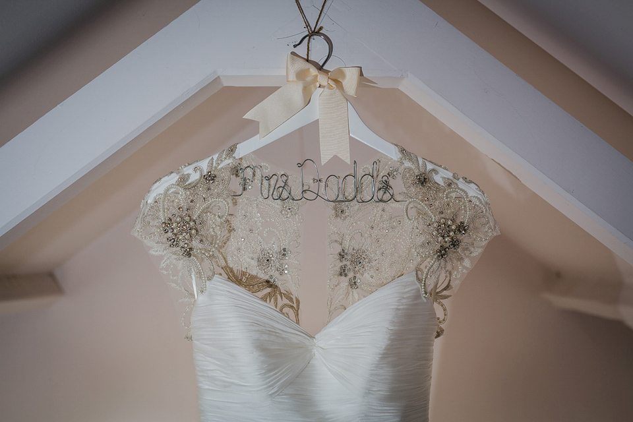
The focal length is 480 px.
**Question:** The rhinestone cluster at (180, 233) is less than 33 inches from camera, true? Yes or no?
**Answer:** Yes

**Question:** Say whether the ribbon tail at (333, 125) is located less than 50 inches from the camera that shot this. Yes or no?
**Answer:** Yes

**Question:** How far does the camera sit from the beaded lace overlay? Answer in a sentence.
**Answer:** It's roughly 25.8 inches from the lens.

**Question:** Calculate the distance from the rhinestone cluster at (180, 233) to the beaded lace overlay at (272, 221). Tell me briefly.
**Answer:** Just about 4.9 inches.

